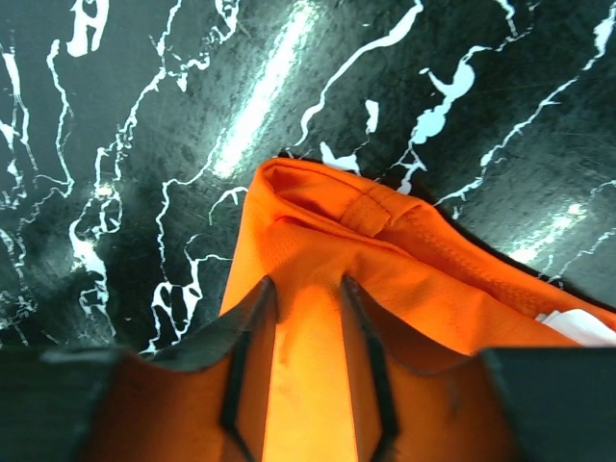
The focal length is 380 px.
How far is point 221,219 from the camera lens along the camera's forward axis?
6.71 inches

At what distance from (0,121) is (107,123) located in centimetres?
6.1

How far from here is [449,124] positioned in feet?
0.417

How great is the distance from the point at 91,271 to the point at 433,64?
0.662 ft

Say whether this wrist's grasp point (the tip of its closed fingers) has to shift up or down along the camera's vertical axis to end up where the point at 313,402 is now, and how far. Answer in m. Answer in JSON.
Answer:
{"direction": "down", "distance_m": 0.058}

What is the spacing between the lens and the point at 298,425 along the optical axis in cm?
18.5

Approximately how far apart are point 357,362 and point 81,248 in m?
0.178

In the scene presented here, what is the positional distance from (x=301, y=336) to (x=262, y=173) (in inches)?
2.69

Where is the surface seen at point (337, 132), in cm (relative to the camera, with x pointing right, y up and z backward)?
(0.9, 3.8, -13.8)

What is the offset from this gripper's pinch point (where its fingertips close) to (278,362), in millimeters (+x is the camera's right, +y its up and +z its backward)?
(-13, -37, -18)

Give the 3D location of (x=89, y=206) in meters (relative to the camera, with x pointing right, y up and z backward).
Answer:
(-0.112, 0.014, -0.188)

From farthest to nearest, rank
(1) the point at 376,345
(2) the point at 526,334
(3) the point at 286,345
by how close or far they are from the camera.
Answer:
(3) the point at 286,345, (2) the point at 526,334, (1) the point at 376,345

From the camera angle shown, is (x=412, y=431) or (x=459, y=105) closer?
(x=412, y=431)

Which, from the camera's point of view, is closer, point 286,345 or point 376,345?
point 376,345

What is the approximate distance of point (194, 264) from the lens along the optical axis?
7.40 inches

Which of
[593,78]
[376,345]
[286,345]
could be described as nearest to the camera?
[376,345]

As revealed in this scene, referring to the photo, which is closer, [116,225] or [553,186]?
[553,186]

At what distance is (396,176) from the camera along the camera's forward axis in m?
0.141

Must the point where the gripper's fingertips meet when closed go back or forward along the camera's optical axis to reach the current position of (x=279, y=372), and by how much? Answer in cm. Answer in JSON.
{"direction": "forward", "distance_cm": 2.1}

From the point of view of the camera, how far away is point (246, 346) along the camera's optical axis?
0.082 m

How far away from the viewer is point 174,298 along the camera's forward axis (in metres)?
0.204

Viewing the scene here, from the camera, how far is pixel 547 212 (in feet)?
0.435

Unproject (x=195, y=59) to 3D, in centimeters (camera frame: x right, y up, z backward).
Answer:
(-4.3, 6.5, -13.8)

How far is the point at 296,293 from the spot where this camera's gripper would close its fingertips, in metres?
0.005

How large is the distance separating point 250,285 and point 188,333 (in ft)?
0.278

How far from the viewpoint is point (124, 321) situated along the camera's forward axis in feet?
0.740
